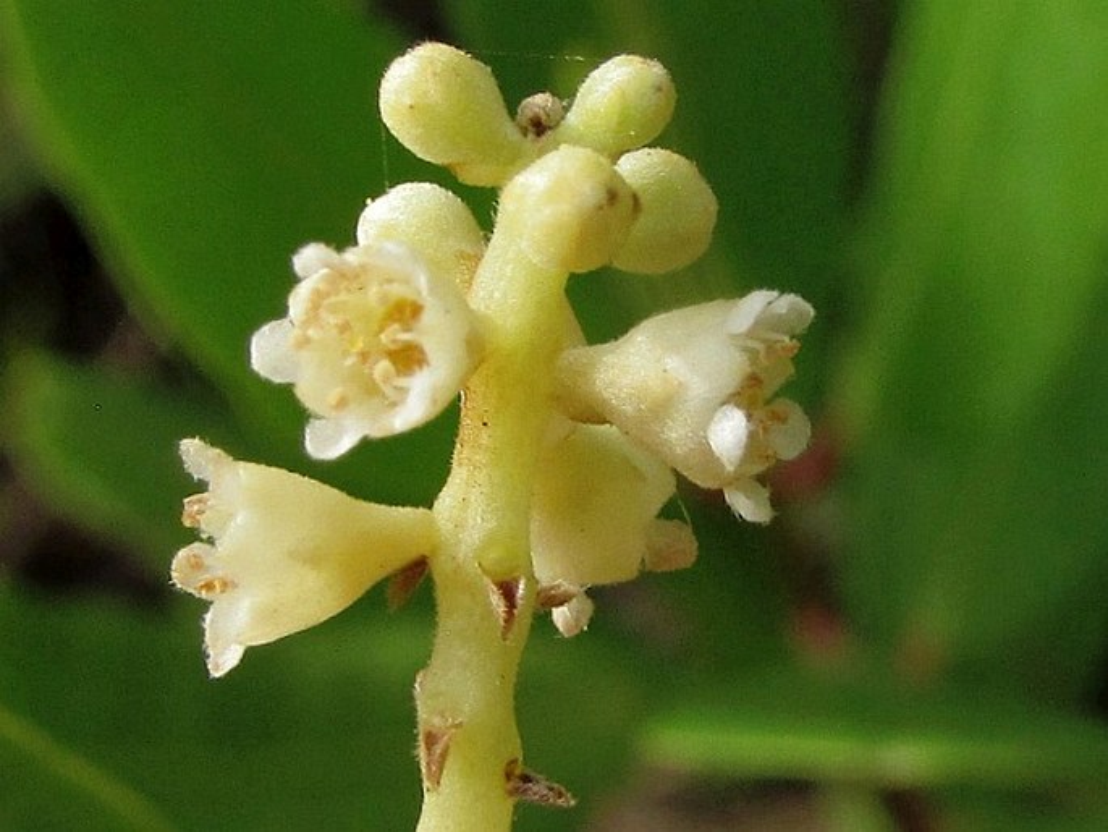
Question: Please tell me the depth of the small brown scale on stem at (536, 787) as seen from the camera.
Answer: 53 mm

Question: Using depth, how far is the white flower at (282, 549) from the green stem at (489, 546)?
Answer: 5 mm

Question: What's the as-the-crow-flies distance from the flower petal at (730, 434) to the small brown scale on stem at (536, 787)?
Answer: 8 mm

Question: the depth at the white flower at (282, 549)?
Answer: 54 mm

Question: Can you measure the spot at pixel (366, 402) to the spot at pixel (275, 525)?
Answer: 3 mm

